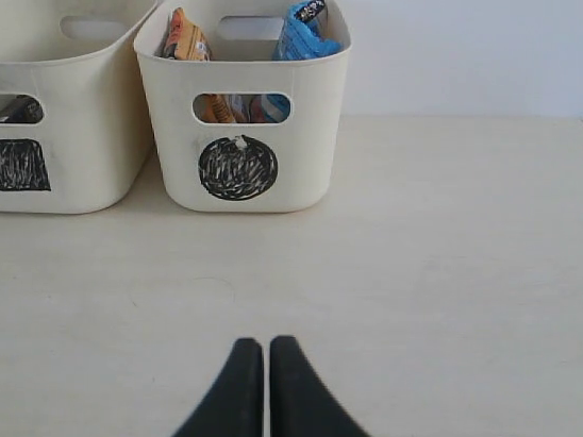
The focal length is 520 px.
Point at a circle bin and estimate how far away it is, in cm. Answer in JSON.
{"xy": [293, 151], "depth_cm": 43.9}
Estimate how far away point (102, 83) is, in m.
0.425
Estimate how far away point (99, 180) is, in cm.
46.7
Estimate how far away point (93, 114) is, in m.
0.430
